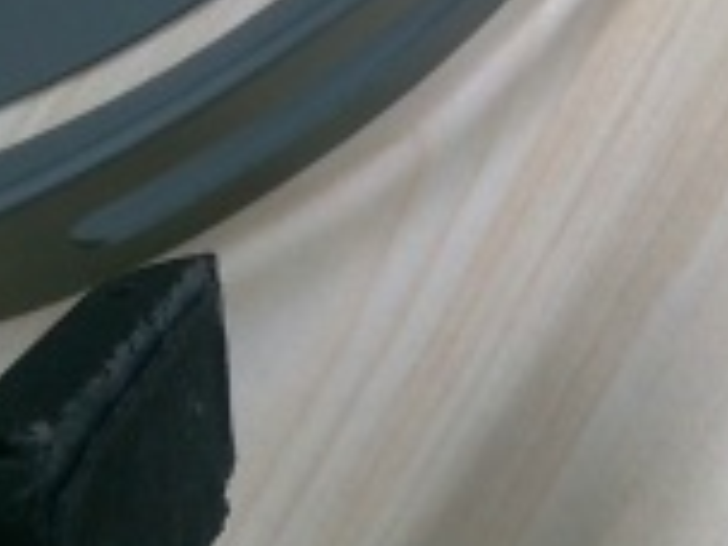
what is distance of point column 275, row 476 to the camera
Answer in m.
It's about 0.164 m away.

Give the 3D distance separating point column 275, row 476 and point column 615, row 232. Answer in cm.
About 6.7 cm, straight-line.

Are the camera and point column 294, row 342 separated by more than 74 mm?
Yes.

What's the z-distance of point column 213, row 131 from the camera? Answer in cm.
It's about 14.4 cm away.

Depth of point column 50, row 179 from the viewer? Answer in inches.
It's about 5.3 in away.

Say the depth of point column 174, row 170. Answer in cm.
Its depth is about 15.9 cm.

